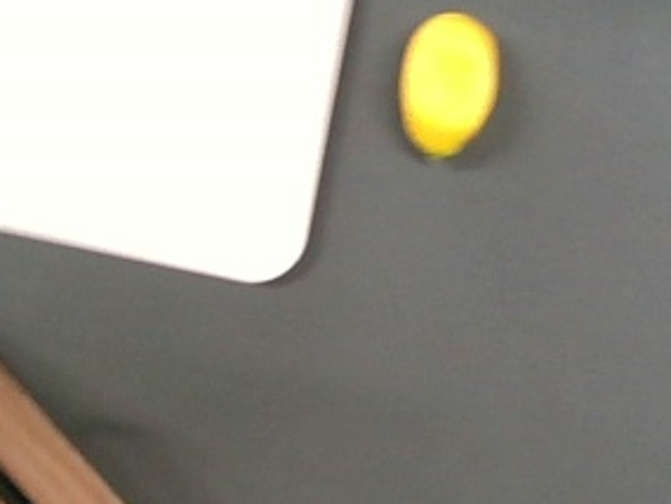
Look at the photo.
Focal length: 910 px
distance from camera to the spot at (x=15, y=462) in metres? Leave out the unit. 0.60
Not the pixel distance, the real one: how far is the spot at (x=580, y=418) from the spot at (x=15, y=462) in metres? Leave out the unit. 0.37
What is the direct line distance between the spot at (x=448, y=229) and the spot at (x=608, y=161) in metres? Leave out the unit. 0.11
What depth does the camera see the spot at (x=608, y=161) at in metres? Leave out the unit. 0.56
